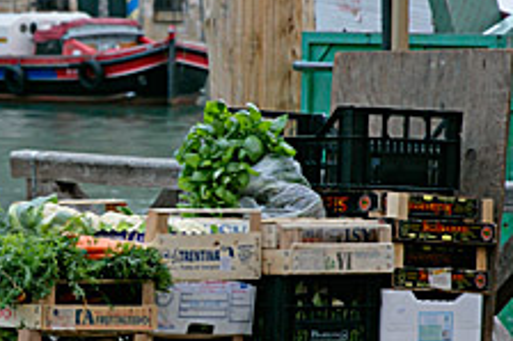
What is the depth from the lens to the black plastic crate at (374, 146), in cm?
943.0
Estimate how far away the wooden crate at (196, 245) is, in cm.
799.1
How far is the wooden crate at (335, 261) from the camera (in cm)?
813.0
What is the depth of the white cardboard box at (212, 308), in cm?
798.3
